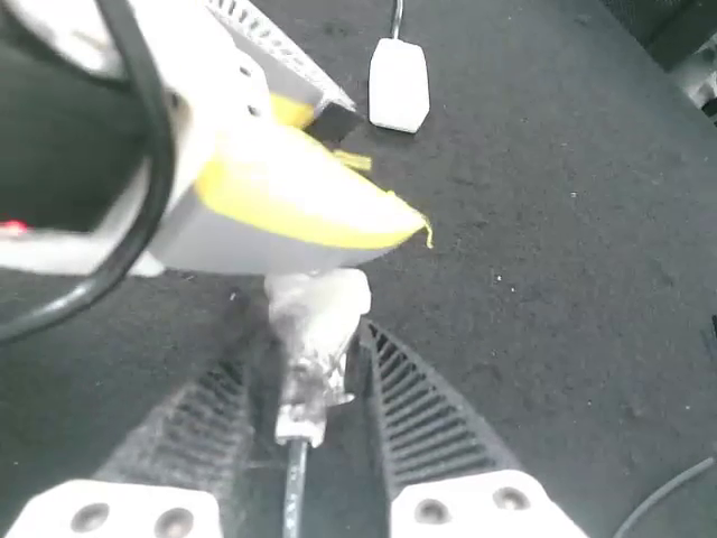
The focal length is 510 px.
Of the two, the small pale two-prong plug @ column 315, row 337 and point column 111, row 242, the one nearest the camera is point column 111, row 242.
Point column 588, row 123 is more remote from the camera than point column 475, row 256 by 70 mm.
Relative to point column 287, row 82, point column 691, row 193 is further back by 203 mm.
